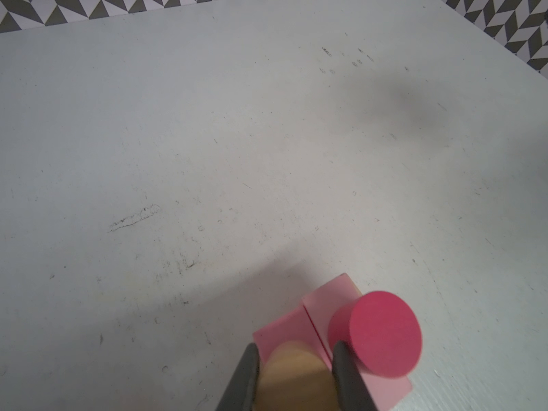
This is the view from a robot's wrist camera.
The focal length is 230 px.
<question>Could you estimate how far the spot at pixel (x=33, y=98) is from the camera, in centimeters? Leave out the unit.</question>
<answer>25.9</answer>
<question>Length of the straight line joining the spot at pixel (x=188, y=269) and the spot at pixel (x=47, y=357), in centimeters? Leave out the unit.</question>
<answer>9.3</answer>
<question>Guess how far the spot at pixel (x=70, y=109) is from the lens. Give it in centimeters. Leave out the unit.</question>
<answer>25.4</answer>
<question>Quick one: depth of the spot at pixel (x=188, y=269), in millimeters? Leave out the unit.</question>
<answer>179</answer>
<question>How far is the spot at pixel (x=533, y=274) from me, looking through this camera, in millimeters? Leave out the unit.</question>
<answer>192</answer>
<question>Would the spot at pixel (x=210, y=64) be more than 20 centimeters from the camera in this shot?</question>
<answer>yes</answer>
